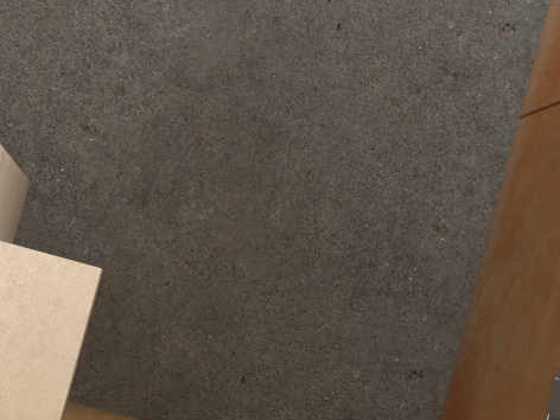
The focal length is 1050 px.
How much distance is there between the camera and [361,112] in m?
2.94

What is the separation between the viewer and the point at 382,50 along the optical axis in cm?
296

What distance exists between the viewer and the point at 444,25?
9.81 ft

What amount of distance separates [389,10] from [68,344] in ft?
4.76

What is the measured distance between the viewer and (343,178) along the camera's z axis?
2916 millimetres

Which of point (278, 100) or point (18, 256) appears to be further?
point (278, 100)

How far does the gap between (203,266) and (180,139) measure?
13.7 inches

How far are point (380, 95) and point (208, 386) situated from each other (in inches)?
36.5

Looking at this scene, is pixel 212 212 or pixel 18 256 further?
pixel 212 212

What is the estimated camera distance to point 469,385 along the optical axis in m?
2.77

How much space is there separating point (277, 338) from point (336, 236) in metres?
0.32

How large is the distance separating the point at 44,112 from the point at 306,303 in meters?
0.87

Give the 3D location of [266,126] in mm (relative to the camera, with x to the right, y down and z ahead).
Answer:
(-39, -226, 2891)

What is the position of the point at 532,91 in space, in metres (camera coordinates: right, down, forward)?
(0.69, -0.32, 2.97)

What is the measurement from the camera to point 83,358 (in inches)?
109

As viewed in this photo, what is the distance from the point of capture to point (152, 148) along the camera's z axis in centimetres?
284

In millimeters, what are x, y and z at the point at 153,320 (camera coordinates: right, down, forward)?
(-340, 298, 2808)

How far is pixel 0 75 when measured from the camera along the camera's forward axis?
9.13 ft

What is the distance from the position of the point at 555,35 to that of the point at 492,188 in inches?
17.2

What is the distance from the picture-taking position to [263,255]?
287cm
